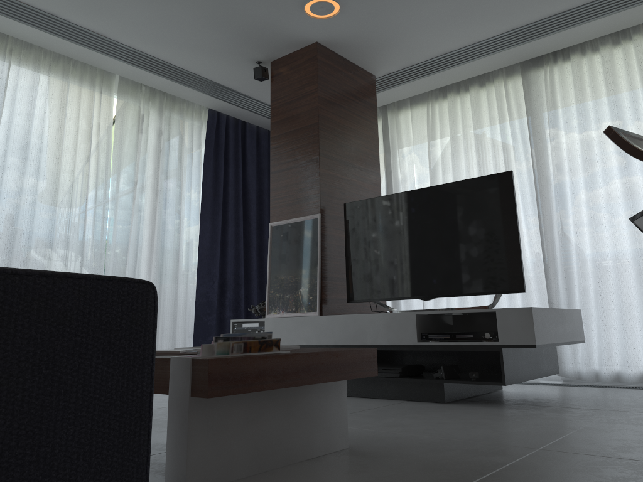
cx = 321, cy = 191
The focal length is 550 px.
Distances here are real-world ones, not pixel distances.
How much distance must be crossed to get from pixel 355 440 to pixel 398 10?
2830mm

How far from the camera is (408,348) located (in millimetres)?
3222

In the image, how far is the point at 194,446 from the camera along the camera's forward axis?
1.49 m

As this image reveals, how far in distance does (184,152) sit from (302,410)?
3790 mm

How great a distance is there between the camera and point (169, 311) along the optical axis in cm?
477

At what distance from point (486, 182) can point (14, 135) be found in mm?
3342

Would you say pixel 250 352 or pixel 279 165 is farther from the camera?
pixel 279 165

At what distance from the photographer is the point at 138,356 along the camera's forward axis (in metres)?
0.89

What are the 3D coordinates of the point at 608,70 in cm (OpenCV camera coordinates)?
(218, -92, 422)

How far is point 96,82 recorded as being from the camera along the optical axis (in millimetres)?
4573

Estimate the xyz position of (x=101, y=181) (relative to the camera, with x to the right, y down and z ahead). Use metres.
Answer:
(-1.79, -0.08, 4.50)

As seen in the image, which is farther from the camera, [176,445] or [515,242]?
[515,242]

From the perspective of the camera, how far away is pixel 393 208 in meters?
3.70

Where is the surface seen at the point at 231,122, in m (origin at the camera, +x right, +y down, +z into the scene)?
(-0.92, -0.71, 5.69)

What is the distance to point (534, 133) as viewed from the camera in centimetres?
454

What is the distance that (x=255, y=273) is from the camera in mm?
5534

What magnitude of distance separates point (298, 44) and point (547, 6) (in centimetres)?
180

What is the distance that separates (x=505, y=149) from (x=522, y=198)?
44 centimetres

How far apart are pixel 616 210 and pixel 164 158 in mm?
3739

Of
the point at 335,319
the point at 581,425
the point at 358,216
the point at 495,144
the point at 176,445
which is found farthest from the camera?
the point at 495,144

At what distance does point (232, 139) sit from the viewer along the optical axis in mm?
5687

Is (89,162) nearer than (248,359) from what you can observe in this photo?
No

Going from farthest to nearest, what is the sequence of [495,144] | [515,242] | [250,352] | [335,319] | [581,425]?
[495,144]
[335,319]
[515,242]
[581,425]
[250,352]
